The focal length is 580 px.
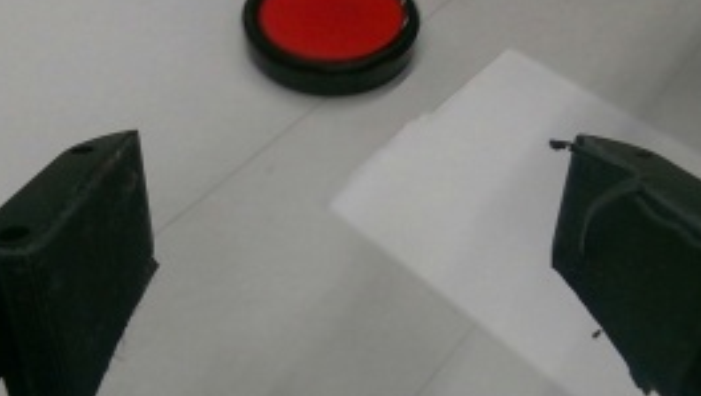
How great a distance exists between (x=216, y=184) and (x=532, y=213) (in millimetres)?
105

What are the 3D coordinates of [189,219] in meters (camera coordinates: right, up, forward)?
(-0.052, -0.007, 0.185)

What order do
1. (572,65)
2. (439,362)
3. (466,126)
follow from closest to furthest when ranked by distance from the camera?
1. (439,362)
2. (466,126)
3. (572,65)

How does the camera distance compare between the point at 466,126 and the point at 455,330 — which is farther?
the point at 466,126

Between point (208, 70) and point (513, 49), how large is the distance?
122mm

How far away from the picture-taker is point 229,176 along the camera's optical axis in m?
0.195

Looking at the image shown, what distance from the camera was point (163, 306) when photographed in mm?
166

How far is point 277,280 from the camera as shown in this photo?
174 mm

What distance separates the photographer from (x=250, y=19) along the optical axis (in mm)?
223

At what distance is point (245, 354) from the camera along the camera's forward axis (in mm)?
160

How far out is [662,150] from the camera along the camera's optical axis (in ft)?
0.694

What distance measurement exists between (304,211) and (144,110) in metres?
0.074

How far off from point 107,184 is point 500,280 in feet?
0.413

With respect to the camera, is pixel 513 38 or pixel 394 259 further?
pixel 513 38

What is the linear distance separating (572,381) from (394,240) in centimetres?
6.5

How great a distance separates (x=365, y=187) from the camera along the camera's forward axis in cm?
19.5

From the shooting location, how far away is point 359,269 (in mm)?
178

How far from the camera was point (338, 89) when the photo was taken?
0.215 m

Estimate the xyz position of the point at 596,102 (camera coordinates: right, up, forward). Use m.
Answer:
(0.092, 0.036, 0.224)

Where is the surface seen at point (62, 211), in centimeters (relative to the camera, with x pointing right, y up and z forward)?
(-3.9, -0.2, 7.5)

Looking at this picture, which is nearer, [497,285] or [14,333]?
[14,333]

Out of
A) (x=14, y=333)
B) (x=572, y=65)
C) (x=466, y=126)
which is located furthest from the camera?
(x=572, y=65)

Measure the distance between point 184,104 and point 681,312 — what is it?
0.182 metres
